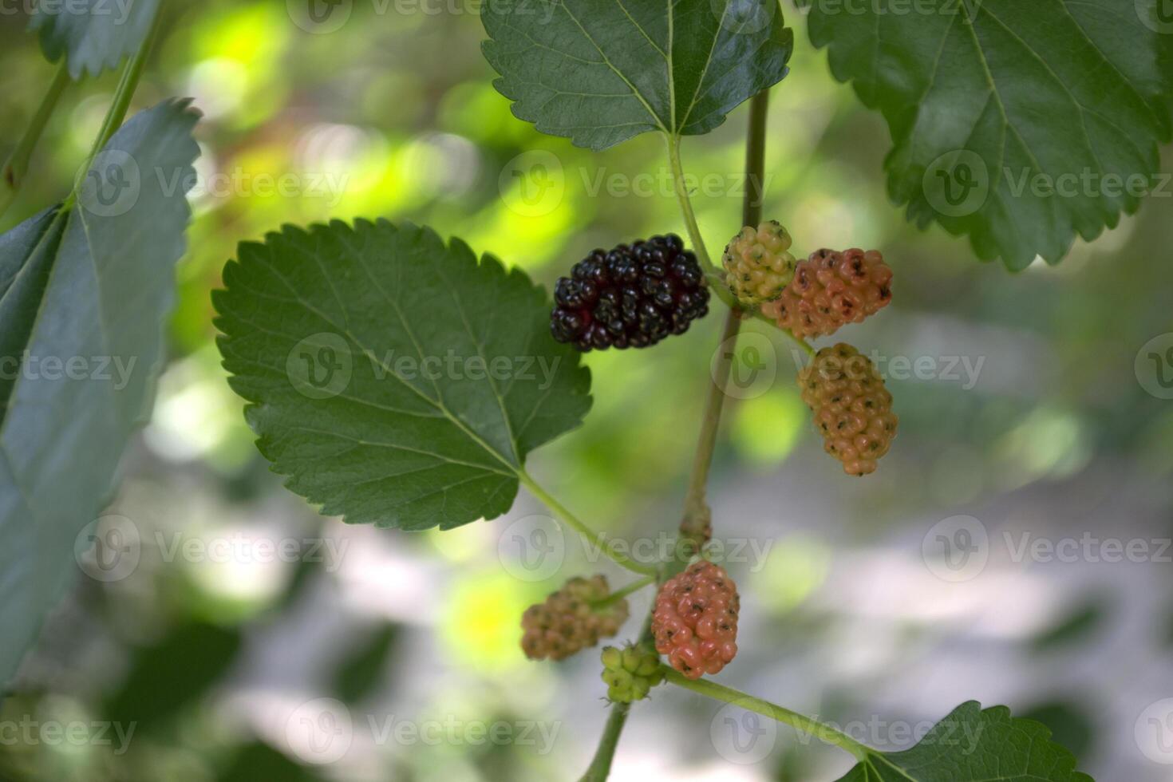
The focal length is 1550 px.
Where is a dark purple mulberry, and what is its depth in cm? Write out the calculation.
Position in the image: (630, 295)
Endpoints: (550, 320), (703, 274)
Apparent size = sqrt((703 - 550)**2 + (320 - 274)**2) = 160 px
Physical size ~ 2.1 cm
Distance from the camera = focal length * physical size / apparent size = 1550 * 2.1 / 160 = 20.3 cm
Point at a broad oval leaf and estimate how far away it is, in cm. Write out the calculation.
Position in the image: (393, 372)
Endpoints: (217, 291), (551, 439)
Apparent size = sqrt((551 - 217)**2 + (439 - 291)**2) = 365 px
Physical size ~ 4.8 cm
Distance from the camera = focal length * physical size / apparent size = 1550 * 4.8 / 365 = 20.4 cm
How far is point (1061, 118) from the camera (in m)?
0.196
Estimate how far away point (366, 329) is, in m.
0.203
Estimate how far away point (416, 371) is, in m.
0.206
